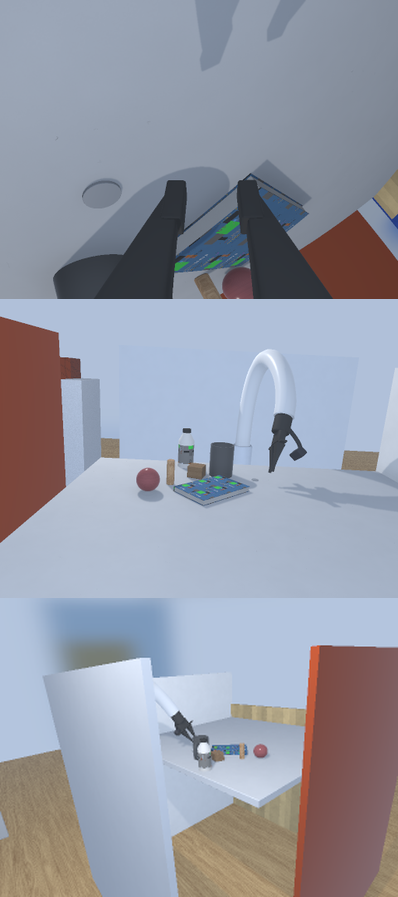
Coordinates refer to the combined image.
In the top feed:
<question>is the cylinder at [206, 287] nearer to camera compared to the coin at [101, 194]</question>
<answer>no</answer>
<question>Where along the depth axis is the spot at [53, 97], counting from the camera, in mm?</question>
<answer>Roughly 87 millimetres.</answer>
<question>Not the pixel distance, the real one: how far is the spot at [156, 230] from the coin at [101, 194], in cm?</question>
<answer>Estimated: 7.2 centimetres.</answer>
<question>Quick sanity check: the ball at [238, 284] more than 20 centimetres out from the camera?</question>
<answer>yes</answer>
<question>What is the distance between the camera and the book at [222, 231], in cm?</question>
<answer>Looks like 21.3 centimetres.</answer>
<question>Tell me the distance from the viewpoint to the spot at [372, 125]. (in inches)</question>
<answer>The depth is 10.4 inches.</answer>
